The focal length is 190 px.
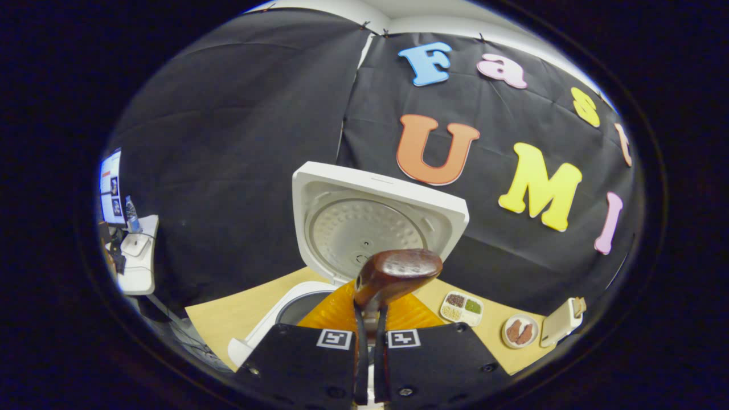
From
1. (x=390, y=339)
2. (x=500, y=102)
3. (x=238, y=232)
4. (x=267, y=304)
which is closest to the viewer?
(x=390, y=339)

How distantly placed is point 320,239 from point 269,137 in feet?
2.252

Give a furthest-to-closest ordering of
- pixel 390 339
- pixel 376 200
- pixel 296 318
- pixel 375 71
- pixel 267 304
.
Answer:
1. pixel 375 71
2. pixel 267 304
3. pixel 296 318
4. pixel 376 200
5. pixel 390 339

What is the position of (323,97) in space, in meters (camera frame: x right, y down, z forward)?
(-0.197, -0.577, 0.679)

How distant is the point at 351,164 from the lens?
874 millimetres

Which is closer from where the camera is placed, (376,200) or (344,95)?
(376,200)

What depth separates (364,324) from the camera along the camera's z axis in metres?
0.083

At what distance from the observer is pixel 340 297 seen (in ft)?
0.362

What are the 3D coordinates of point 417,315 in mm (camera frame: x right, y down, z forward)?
(30, 71, 86)

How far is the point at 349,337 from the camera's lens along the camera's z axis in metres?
0.062

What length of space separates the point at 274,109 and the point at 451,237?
86.3 centimetres

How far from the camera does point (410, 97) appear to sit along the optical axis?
2.244 ft

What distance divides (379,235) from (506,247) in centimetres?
65.6

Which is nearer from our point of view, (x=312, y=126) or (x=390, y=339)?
(x=390, y=339)

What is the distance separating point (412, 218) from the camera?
0.220 metres

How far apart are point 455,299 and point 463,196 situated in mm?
449

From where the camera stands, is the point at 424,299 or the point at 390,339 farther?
the point at 424,299

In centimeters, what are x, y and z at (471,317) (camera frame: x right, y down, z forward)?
(34.8, 40.7, 42.3)

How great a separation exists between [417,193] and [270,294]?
0.455m

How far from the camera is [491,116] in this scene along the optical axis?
0.526 m

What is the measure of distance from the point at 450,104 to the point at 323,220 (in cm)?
75.6

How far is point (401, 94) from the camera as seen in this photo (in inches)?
27.59

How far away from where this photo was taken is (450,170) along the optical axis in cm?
66.2
